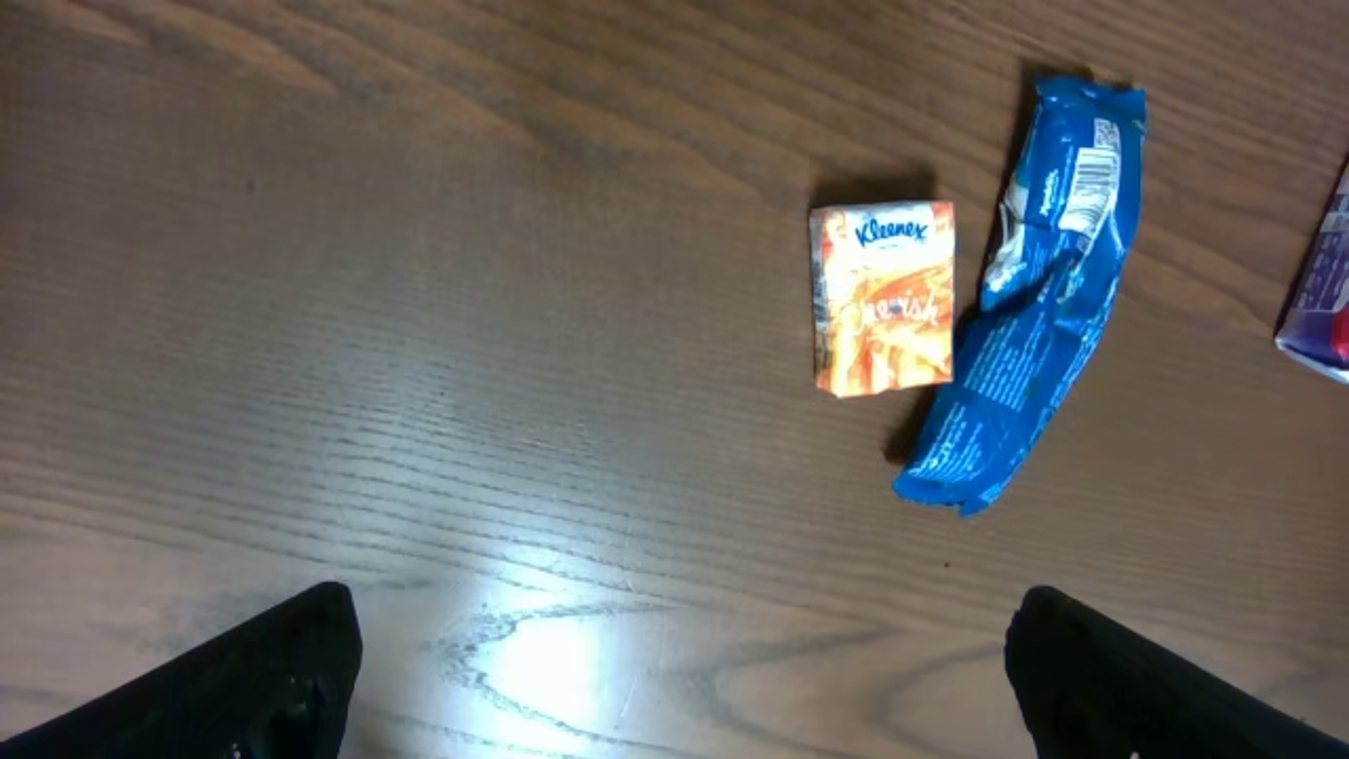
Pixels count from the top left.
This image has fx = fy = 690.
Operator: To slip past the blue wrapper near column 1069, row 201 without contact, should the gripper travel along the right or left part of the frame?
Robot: left
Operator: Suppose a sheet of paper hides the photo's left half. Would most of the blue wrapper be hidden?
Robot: no
